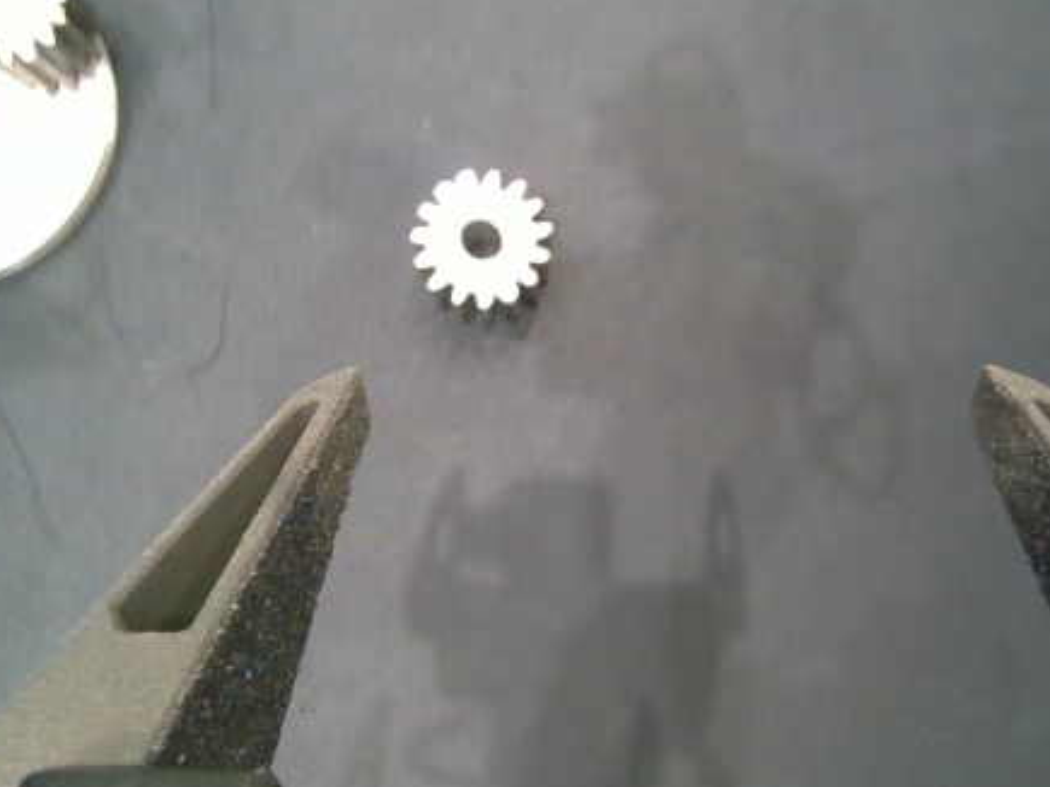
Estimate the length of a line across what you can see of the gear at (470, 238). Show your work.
Actual size ≈ 4.7 cm
Endpoints: (411, 238), (541, 238)
Size in pixels = 541 - 411 = 130 px
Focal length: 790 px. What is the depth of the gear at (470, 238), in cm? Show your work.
Distance = focal length · actual size / size in pixels = 790 · 4.7 / 130 = 28.6 cm
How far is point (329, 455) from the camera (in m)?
0.110
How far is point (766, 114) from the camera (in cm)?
32.6
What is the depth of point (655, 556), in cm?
31.0
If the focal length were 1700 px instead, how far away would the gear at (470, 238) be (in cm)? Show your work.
Distance = focal length · actual size / size in pixels = 1700 · 4.7 / 130 = 61.5 cm
